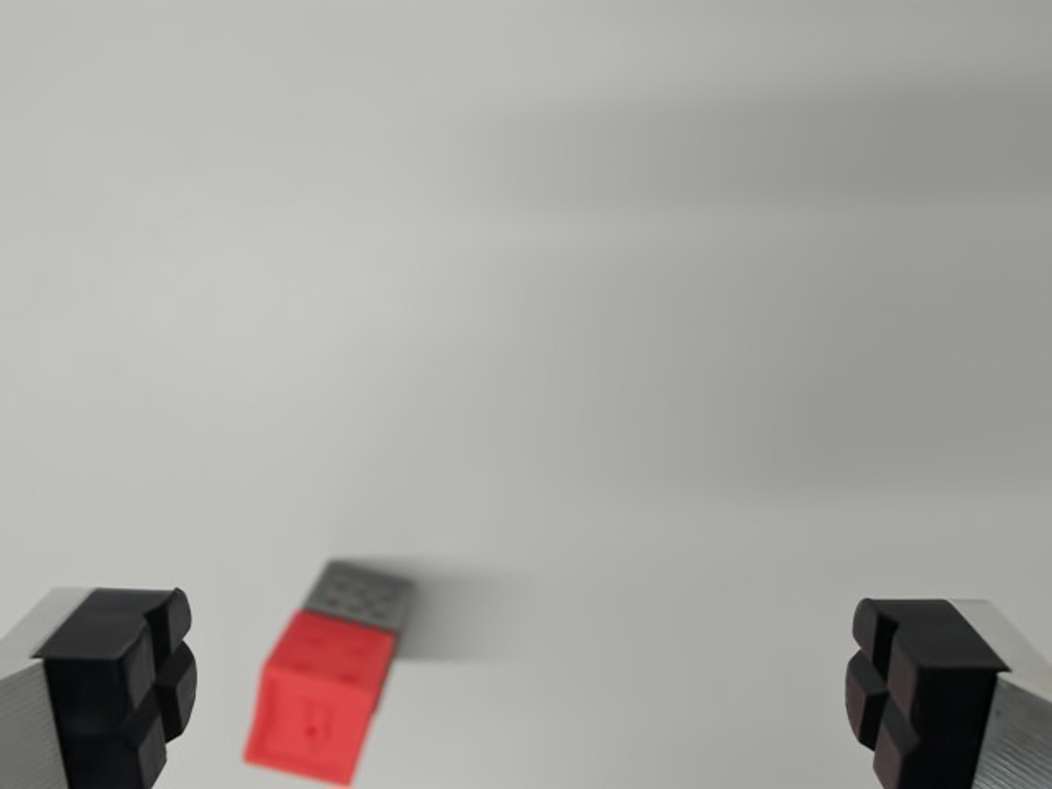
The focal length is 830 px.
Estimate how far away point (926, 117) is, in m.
0.426
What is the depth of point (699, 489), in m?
0.477
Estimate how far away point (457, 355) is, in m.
0.461
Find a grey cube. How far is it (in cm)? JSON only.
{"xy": [364, 594], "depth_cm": 47.1}
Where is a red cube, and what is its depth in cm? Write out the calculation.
Position in the image: (321, 696)
Edge pixels: (272, 650), (383, 689)
Size in the image = sqrt((383 - 272)**2 + (689 - 650)**2) = 118 px
True size ~ 5.7 cm
Depth = focal length * true size / size in the image = 830 * 5.7 / 118 = 40.1 cm
